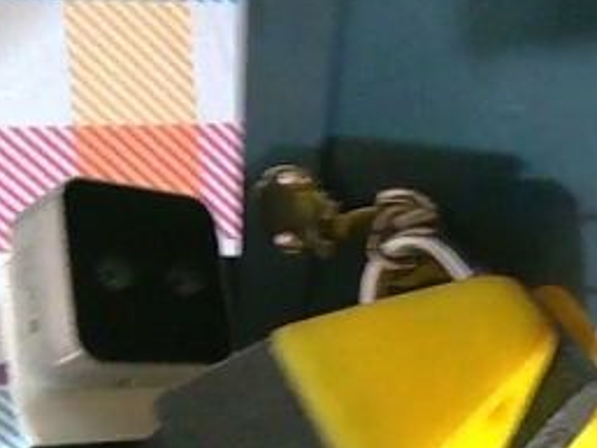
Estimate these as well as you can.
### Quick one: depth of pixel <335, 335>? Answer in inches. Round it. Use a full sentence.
From the viewpoint of this photo, pixel <335, 335> is 5 inches away.

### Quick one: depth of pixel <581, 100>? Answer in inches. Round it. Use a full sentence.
From the viewpoint of this photo, pixel <581, 100> is 5 inches away.

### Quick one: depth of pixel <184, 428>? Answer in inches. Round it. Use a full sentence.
From the viewpoint of this photo, pixel <184, 428> is 6 inches away.

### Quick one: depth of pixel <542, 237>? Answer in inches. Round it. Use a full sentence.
From the viewpoint of this photo, pixel <542, 237> is 6 inches away.

